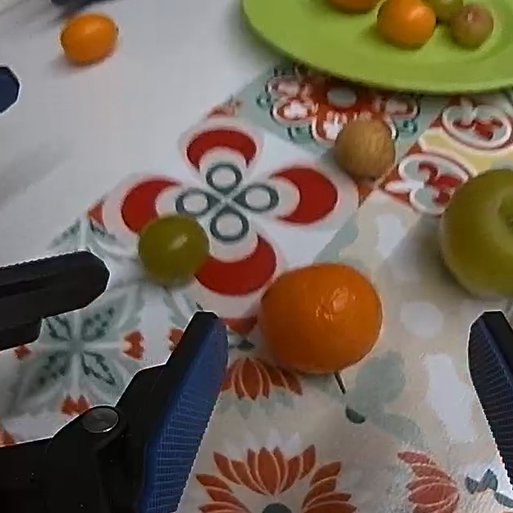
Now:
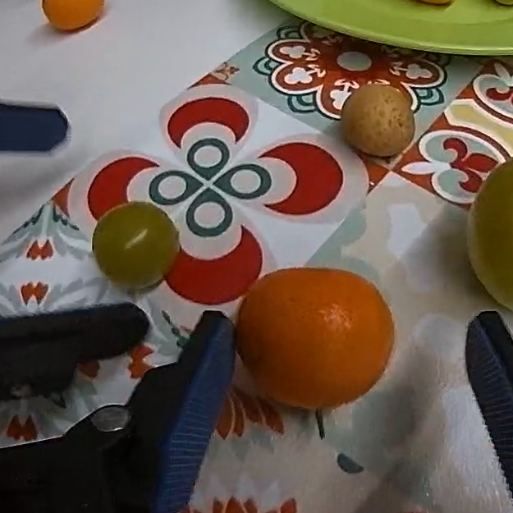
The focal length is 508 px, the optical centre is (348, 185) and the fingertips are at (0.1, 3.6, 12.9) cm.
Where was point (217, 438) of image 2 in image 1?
[248, 401]
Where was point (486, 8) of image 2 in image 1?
[453, 49]
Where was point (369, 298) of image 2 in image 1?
[363, 287]
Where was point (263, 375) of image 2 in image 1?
[281, 350]
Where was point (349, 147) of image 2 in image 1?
[342, 170]
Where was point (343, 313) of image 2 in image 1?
[343, 299]
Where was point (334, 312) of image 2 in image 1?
[335, 298]
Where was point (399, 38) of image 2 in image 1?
[379, 78]
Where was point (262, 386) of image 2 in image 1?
[280, 358]
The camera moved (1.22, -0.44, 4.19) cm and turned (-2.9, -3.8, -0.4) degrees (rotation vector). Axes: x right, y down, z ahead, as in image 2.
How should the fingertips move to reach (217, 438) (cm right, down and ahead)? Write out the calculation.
In image 1: (248, 401)
Lens distortion: too large to triangulate
Depth by eye ~ 12.5 cm
Right of the camera ~ -3.6 cm
Down from the camera ~ 7.0 cm
Offset = (right, down, depth) - fingertips = (-3.6, 7.0, 12.5) - (0.1, 3.6, 12.9) = (-3.7, 3.4, -0.4) cm
Is that point where the fingertips would close? no
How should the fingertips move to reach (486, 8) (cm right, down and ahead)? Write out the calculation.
In image 1: (453, 49)
Lens distortion: too large to triangulate
Depth by eye ~ 25.1 cm
Right of the camera ~ 7.3 cm
Down from the camera ~ -9.4 cm
Offset = (right, down, depth) - fingertips = (7.3, -9.4, 25.1) - (0.1, 3.6, 12.9) = (7.2, -13.0, 12.2) cm
Is that point where the fingertips would close? no
